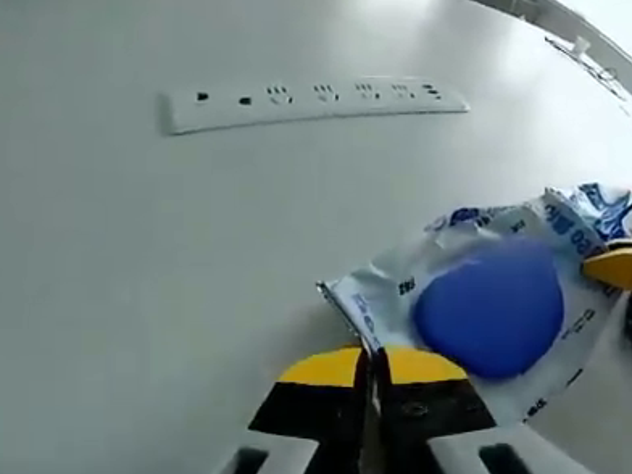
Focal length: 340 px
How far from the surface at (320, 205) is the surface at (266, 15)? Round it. 30 cm
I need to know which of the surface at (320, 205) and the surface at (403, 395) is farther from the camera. the surface at (320, 205)
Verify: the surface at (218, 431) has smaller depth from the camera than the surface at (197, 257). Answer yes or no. yes
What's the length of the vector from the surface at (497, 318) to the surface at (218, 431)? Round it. 15 cm
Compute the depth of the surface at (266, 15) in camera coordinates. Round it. 35 cm
